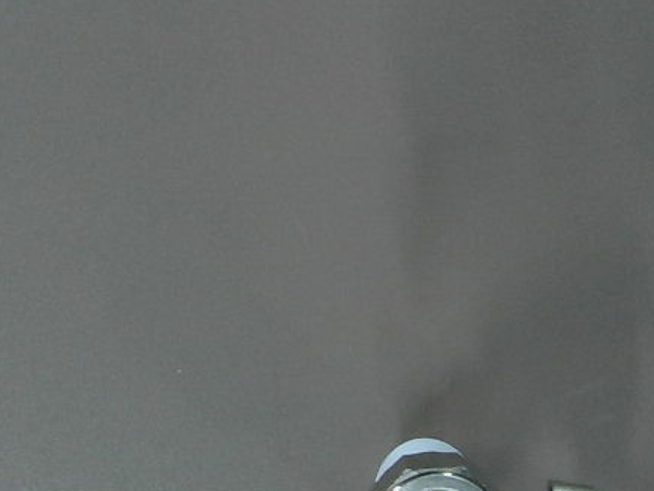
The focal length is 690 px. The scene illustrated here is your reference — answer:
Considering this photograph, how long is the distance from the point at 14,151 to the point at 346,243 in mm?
114

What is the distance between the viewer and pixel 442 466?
21.5 cm

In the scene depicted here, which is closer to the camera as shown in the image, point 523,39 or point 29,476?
point 523,39

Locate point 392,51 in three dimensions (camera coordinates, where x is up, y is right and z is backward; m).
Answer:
(0.063, 0.022, -0.224)

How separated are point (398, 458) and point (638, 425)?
0.086 metres

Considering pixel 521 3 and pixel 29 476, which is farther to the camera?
pixel 29 476

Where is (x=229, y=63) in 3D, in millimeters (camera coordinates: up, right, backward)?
(60, -32, -226)

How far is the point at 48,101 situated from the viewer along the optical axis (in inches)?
9.01

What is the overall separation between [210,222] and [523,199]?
0.104 meters

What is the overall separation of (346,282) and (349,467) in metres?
0.064

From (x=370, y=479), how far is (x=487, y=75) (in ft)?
0.467

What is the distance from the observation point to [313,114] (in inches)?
8.96

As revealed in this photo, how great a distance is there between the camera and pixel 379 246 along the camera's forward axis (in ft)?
0.762

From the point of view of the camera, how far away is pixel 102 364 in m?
0.239

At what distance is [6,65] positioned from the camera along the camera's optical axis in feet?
0.747

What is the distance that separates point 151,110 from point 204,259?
0.052m

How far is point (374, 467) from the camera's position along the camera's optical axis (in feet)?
0.792

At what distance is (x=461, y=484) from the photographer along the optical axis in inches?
8.03

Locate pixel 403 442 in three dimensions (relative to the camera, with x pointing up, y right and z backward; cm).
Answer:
(-6.7, 2.6, -24.0)

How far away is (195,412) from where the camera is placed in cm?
24.0
